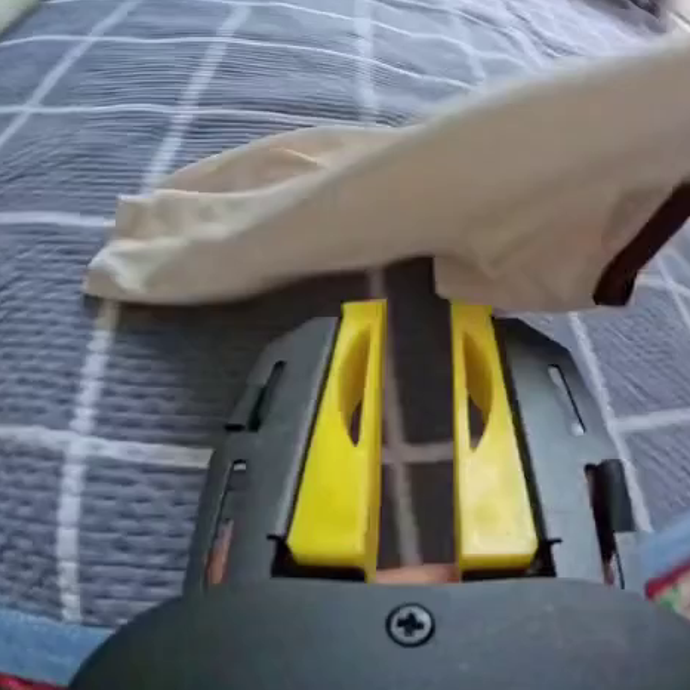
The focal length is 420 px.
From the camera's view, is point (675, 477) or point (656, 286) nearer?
point (675, 477)

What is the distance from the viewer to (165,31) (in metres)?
0.389

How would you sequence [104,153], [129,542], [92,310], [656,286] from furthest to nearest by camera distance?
1. [656,286]
2. [104,153]
3. [92,310]
4. [129,542]

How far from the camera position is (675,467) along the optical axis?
0.256m

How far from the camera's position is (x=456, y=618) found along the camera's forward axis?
0.161 feet

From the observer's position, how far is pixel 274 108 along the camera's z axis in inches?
13.71

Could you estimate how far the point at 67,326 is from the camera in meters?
0.231

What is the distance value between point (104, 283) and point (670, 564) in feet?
1.381

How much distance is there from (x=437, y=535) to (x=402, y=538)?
0.067 ft

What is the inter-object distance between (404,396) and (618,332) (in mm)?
215

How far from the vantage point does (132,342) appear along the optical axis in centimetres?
23.5

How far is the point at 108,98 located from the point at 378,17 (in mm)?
409

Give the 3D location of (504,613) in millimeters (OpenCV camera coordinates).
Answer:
(20, 38, 48)

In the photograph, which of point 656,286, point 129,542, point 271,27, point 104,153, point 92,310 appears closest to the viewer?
point 129,542

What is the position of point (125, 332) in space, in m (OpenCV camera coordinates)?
(-0.134, -0.005, 0.237)

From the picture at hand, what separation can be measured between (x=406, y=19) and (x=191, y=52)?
347mm

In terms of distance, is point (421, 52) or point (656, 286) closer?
point (656, 286)

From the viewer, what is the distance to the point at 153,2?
421mm

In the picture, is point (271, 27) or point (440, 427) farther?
point (271, 27)

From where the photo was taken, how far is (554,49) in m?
0.630

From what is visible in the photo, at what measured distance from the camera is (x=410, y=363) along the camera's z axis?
10.08 inches

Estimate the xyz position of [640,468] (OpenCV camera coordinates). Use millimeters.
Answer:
(213, 98, 250)

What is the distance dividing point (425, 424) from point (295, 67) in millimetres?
387
